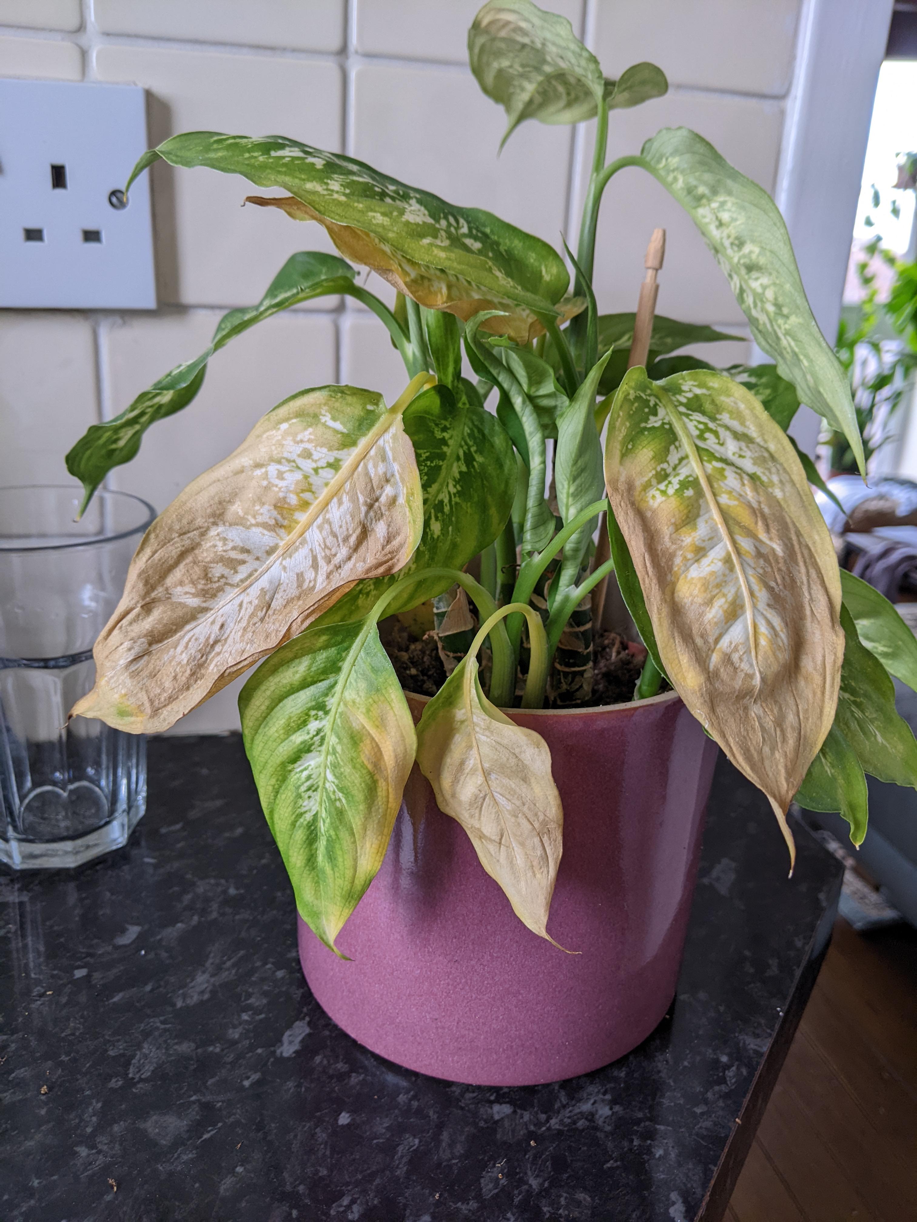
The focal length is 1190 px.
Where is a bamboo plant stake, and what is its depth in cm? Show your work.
Location: (632, 361)
Opposite edges: (592, 628), (658, 229)
Apparent size = sqrt((658 - 592)**2 + (628 - 229)**2) = 404 px
Physical size ~ 12.7 cm
Distance = focal length * physical size / apparent size = 1190 * 12.7 / 404 = 37.4 cm
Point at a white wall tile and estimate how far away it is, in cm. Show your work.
Location: (210, 198)
Opposite edges: (223, 303), (227, 54)
Apparent size = sqrt((227 - 223)**2 + (303 - 54)**2) = 249 px
Physical size ~ 10.9 cm
Distance = focal length * physical size / apparent size = 1190 * 10.9 / 249 = 52.1 cm
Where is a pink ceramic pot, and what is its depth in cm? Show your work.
Location: (487, 957)
Opposite edges: (373, 1049), (714, 752)
Apparent size = sqrt((714 - 373)**2 + (1049 - 752)**2) = 452 px
Physical size ~ 14.0 cm
Distance = focal length * physical size / apparent size = 1190 * 14.0 / 452 = 36.9 cm
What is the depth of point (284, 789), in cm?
32.2
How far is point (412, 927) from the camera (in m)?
0.366
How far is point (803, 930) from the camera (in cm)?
49.0
